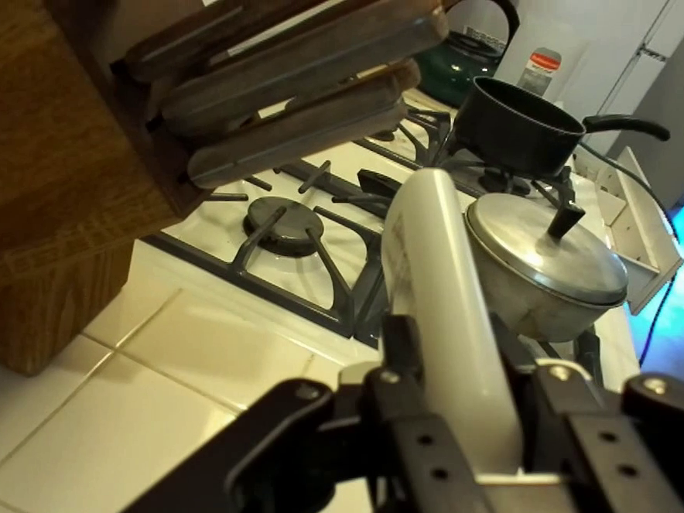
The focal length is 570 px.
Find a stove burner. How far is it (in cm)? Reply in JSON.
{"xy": [286, 241], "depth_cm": 55.4}
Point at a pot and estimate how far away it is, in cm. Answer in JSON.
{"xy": [551, 273], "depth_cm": 47.9}
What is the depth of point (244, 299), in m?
0.465
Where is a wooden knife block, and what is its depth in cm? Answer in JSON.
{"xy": [11, 175], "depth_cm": 24.8}
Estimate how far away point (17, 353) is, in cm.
32.0
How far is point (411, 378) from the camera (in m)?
0.126
